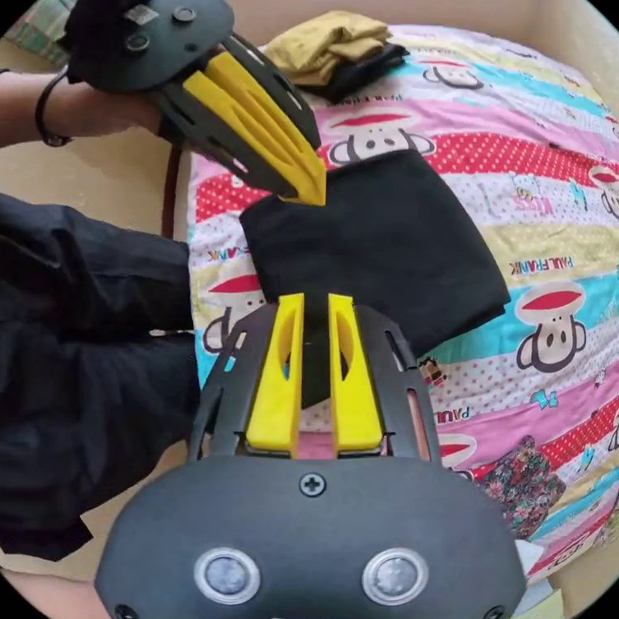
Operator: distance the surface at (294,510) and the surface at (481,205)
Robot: Around 481 mm.
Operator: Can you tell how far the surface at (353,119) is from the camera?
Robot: Looks like 387 mm.
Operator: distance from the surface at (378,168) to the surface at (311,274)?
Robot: Roughly 223 mm.
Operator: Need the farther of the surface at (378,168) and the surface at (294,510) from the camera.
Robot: The surface at (378,168) is deeper.
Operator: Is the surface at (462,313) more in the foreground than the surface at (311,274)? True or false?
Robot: true
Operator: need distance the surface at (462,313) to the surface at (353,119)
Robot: My estimate is 444 mm.
